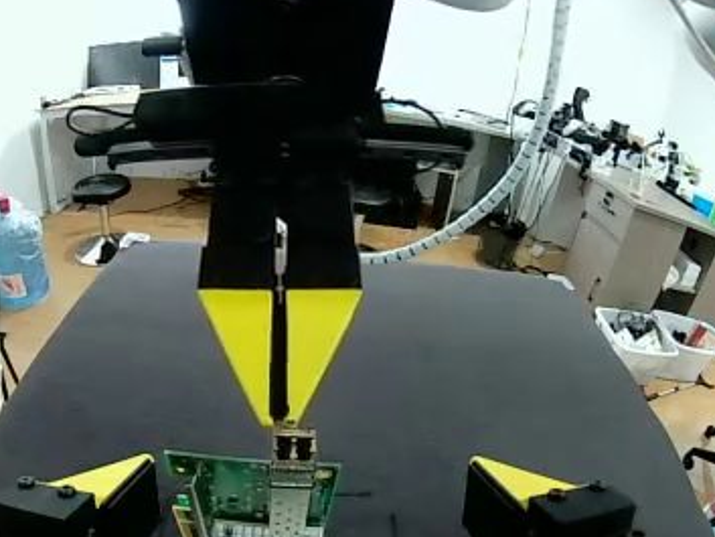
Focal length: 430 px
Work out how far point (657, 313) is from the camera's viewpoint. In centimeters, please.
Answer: Approximately 179 cm
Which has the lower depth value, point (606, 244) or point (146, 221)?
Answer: Point (606, 244)
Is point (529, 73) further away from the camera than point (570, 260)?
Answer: Yes
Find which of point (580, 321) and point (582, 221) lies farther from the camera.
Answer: Point (582, 221)
